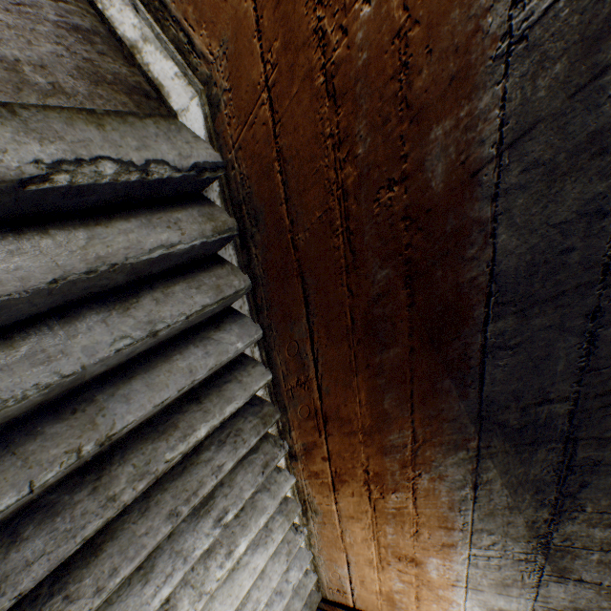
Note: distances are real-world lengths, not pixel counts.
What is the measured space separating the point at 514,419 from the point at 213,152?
5.61ft

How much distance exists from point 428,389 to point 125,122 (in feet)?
5.43

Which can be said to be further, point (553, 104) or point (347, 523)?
point (347, 523)

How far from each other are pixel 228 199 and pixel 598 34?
4.45 feet

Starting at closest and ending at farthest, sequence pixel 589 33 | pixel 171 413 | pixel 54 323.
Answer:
pixel 589 33 < pixel 54 323 < pixel 171 413

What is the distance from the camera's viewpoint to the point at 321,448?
6.35 feet

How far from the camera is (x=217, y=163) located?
145 centimetres

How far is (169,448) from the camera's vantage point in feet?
4.63

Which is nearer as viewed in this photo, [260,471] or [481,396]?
[481,396]

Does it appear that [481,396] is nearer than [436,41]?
No

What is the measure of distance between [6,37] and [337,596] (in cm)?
405

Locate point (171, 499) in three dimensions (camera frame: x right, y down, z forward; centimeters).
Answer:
(-65, 94, 147)

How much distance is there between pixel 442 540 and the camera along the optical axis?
1633 millimetres

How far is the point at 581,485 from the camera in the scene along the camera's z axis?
1105 mm

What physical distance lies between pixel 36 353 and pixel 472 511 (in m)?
1.91

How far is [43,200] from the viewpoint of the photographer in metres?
0.99

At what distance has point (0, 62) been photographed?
1.04m

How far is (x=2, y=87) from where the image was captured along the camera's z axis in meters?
1.00

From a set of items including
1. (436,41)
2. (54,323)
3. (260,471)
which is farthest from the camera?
(260,471)

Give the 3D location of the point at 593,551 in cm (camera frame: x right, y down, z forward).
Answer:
(110, 94, 117)

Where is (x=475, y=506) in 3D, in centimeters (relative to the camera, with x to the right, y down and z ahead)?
(79, 93, 142)

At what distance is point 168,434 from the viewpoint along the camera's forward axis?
4.70 ft

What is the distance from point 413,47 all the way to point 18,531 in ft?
6.59
